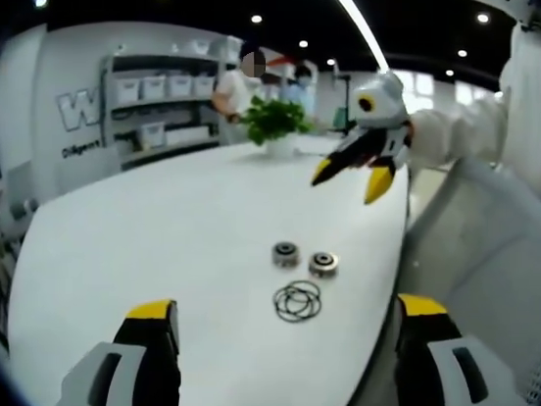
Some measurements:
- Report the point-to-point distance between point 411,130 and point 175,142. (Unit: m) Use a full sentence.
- Point 175,142 lies at a distance from point 411,130 of about 2.63 m.
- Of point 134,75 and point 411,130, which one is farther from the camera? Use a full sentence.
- As for point 411,130 and point 134,75, the farther away is point 134,75.
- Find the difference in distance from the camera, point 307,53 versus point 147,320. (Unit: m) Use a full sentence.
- The distance from the camera to point 307,53 exceeds that to point 147,320 by 4.03 m.
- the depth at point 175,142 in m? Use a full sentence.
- The scene depth at point 175,142 is 2.37 m.
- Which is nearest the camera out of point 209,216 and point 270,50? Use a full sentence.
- Comparing how far point 209,216 and point 270,50 are from the camera, the nearer is point 209,216.
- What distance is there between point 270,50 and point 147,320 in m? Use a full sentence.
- Point 147,320 lies at a distance from point 270,50 of about 4.56 m.
